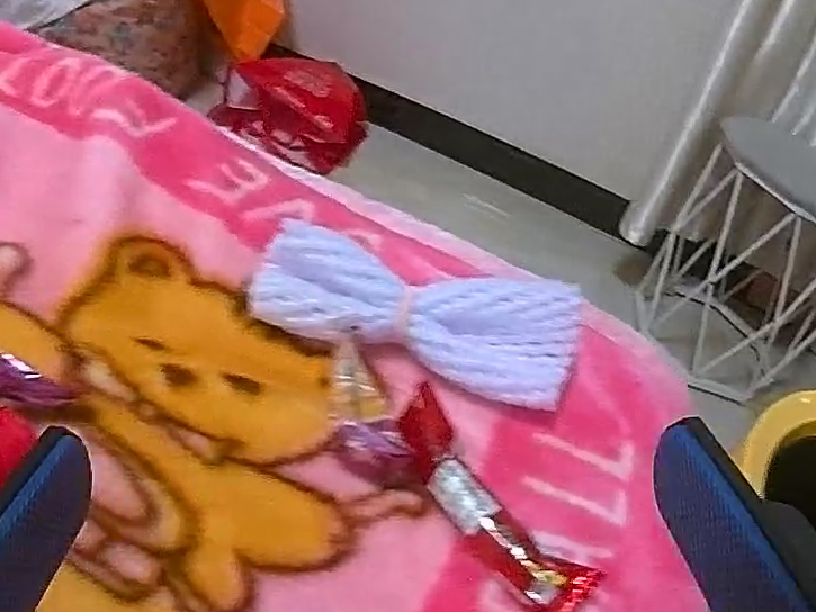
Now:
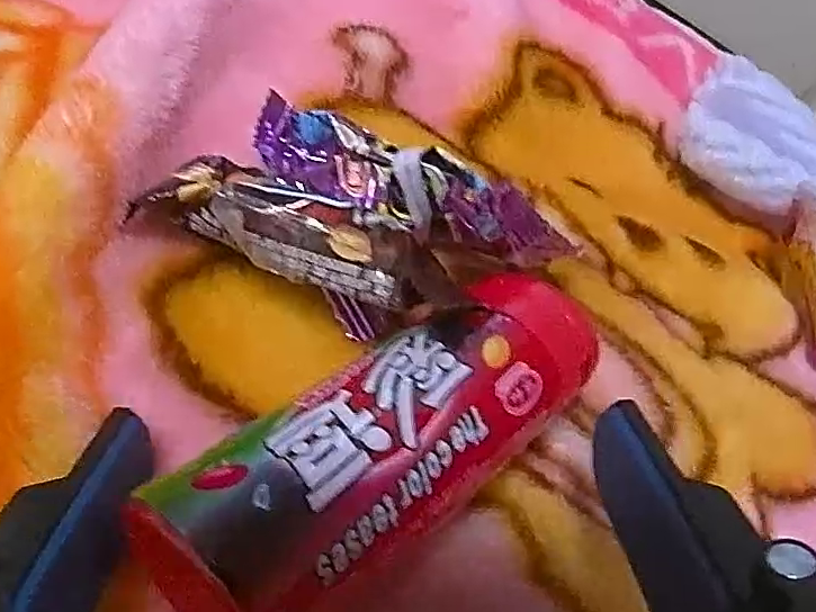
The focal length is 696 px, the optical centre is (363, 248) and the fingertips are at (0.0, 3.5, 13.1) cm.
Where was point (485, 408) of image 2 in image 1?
out of view
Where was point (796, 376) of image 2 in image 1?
[316, 475]
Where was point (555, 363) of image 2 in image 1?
[0, 457]
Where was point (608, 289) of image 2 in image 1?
[131, 418]
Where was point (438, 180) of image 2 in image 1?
out of view
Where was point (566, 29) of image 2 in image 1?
[169, 220]
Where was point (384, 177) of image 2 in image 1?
out of view
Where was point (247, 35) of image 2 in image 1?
out of view
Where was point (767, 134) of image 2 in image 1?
[323, 279]
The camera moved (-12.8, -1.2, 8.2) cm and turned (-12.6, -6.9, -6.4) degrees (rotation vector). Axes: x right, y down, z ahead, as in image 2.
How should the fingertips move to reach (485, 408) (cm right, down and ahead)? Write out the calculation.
In image 1: out of view, so can't triangulate
Estimated depth ≈ 11.1 cm
Right of the camera = (x − centre x) × depth / focal length = (485 − 363) × 11.1 / 696 = 1.9 cm
Down from the camera = (y − centre y) × depth / focal length = (408 − 248) × 11.1 / 696 = 2.6 cm
From the fingertips = (right, down, depth) − fingertips = (1.9, 2.6, 11.1) − (0.0, 3.5, 13.1) = (1.9, -0.9, -2.0) cm
Between the fingers? maybe
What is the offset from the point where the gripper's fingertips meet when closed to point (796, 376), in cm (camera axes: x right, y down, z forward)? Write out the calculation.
In image 1: (316, 475)
Lens distortion: too large to triangulate
Estimated depth ≈ 18.5 cm
Right of the camera ≈ 13.6 cm
Down from the camera ≈ 4.0 cm
From the fingertips = (right, down, depth) − fingertips = (13.6, 4.0, 18.5) − (0.0, 3.5, 13.1) = (13.6, 0.5, 5.4) cm
Between the fingers? no
